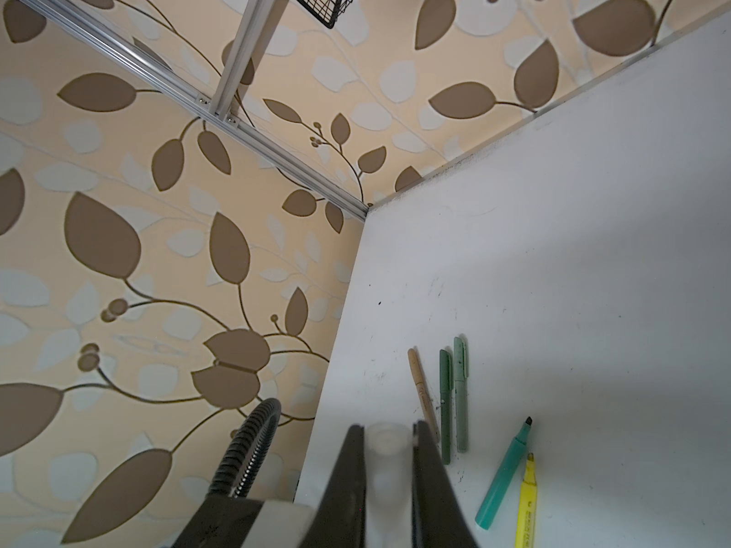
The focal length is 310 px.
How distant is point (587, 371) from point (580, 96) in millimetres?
378

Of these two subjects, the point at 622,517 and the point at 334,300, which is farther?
the point at 334,300

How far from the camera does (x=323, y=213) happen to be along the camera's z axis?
86.1cm

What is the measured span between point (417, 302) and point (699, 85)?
0.440m

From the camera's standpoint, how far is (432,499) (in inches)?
2.55

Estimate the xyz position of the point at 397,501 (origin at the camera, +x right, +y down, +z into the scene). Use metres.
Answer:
(0.010, 0.063, 0.092)

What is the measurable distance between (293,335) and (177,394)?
24.3 cm

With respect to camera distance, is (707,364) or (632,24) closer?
(707,364)

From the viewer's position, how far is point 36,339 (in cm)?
52.1

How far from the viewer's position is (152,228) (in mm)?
628

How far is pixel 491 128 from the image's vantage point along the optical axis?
559 mm

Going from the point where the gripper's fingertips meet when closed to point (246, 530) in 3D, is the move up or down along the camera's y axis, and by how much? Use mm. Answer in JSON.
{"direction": "down", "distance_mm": 35}

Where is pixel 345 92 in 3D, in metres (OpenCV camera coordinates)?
(-0.035, -0.327, 0.583)

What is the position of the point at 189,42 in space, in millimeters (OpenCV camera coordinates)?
(-325, -406, 589)

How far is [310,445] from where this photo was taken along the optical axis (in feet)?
2.150

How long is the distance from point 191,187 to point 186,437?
0.466 meters

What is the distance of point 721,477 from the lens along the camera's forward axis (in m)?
0.210

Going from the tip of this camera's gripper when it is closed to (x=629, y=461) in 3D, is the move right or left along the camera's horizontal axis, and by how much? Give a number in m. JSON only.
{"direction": "right", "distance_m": 0.223}

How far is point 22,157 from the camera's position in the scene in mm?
543

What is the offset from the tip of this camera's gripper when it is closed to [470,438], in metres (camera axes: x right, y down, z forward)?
(0.126, 0.143, 0.283)

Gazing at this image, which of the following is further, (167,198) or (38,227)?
(167,198)

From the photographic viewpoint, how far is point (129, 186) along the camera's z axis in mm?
618

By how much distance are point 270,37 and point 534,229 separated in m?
0.527

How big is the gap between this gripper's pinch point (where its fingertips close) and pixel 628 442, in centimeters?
29.3

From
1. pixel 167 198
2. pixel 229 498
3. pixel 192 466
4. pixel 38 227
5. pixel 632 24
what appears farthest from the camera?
pixel 167 198

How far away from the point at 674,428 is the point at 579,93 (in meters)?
0.437

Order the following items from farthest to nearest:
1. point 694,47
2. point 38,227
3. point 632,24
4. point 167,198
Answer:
point 167,198 > point 38,227 > point 632,24 > point 694,47
